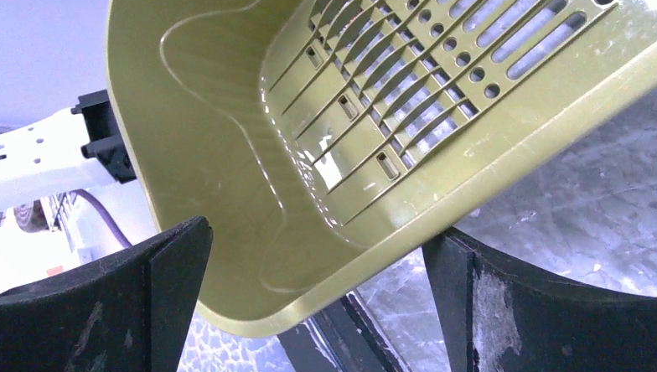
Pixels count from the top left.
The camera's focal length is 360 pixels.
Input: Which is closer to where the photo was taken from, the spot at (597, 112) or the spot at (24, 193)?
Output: The spot at (597, 112).
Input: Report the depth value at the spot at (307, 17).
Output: 33.6 cm.
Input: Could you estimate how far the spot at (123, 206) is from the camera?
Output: 62.5 cm.
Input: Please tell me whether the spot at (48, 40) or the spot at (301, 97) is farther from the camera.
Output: The spot at (48, 40).
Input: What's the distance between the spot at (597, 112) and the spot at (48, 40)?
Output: 65.7 cm.
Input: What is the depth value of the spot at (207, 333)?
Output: 47.3 cm.
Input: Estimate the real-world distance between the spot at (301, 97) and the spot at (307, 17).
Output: 7.5 cm.
